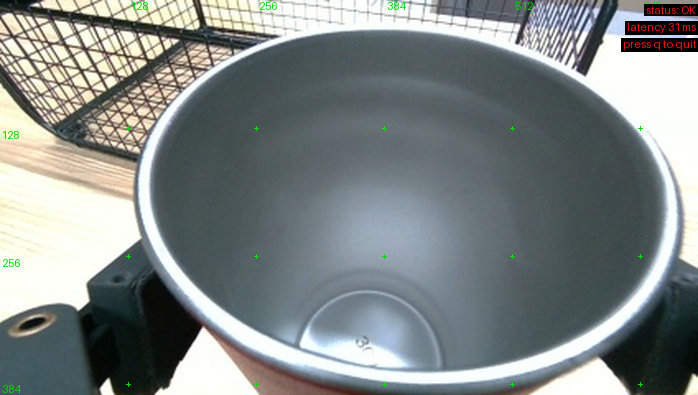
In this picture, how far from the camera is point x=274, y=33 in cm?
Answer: 39.7 cm
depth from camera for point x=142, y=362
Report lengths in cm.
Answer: 6.3 cm
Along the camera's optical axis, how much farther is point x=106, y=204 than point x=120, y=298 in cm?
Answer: 16.7 cm
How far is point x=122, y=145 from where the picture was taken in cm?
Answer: 26.4 cm
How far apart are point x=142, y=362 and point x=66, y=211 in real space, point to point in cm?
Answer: 21.4 cm
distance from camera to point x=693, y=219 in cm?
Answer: 21.4 cm
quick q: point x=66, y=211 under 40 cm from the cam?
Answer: yes
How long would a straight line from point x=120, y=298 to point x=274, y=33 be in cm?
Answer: 39.5 cm
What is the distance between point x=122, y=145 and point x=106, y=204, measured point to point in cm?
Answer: 5.9 cm
